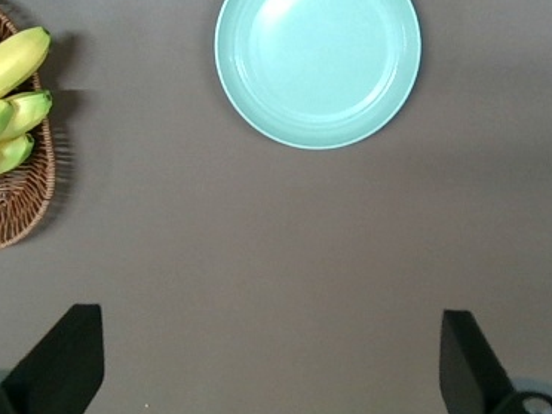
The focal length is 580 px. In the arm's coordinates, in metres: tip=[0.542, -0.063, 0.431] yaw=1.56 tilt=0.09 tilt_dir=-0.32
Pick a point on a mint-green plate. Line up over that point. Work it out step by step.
Mint-green plate: pixel (318, 46)
Where the gripper would land: (310, 115)
Error right in the image ≈ 0.009 m
Error up in the image ≈ 0.069 m
Image right, in the arm's axes = (cos(yaw), sin(yaw)) = (cos(1.56), sin(1.56)) = (0.011, 1.000)
Image up, in the arm's axes = (-sin(yaw), cos(yaw)) = (-1.000, 0.011)
Move = error right * image right + error up * image up = 0.009 * (0.011, 1.000) + 0.069 * (-1.000, 0.011) = (-0.069, 0.010) m
Target = tip + move = (0.542, -0.063) + (-0.069, 0.010) = (0.473, -0.053) m
Length of the move = sqrt((-0.069)^2 + 0.010^2) = 0.070 m
Lined up before moving (within 0.02 m)? 0.070 >= 0.02, so no
